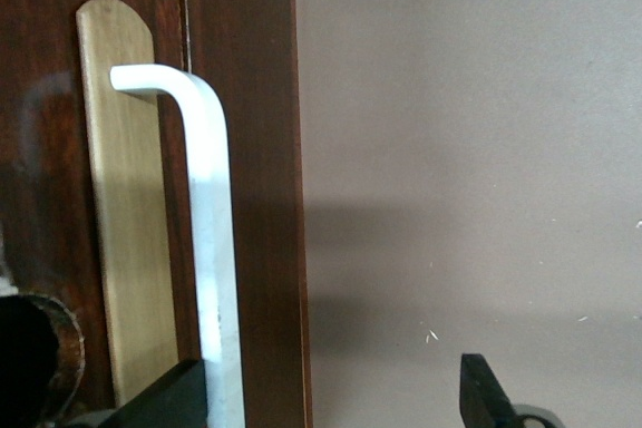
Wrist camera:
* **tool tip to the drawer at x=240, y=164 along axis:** 5.4 cm
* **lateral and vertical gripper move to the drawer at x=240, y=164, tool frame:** 4.8 cm to the left; 8.2 cm up
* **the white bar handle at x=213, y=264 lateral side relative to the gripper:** left
